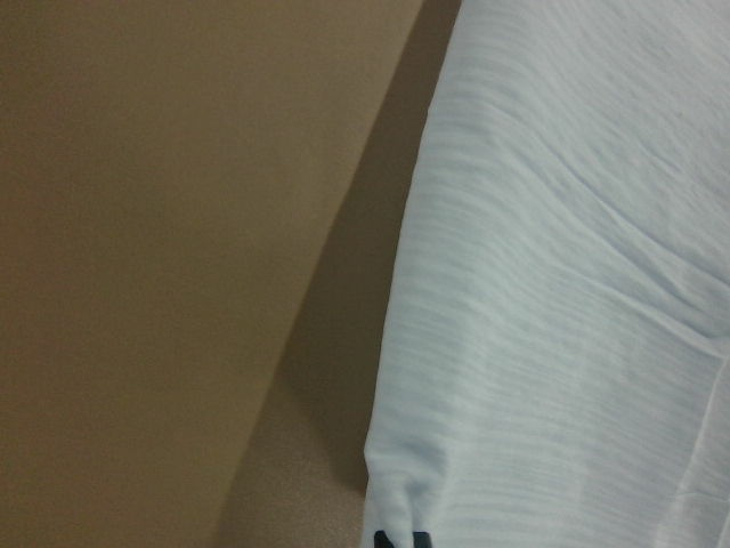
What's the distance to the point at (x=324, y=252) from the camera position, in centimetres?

17.8 cm

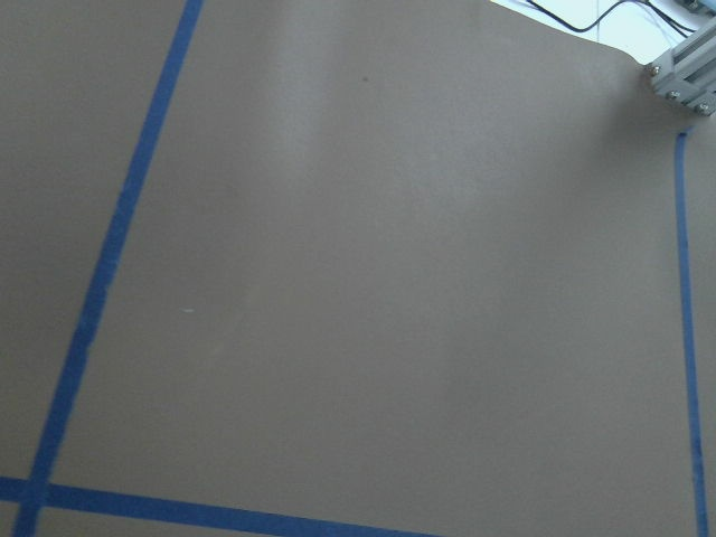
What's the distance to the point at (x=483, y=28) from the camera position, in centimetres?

41.0 cm

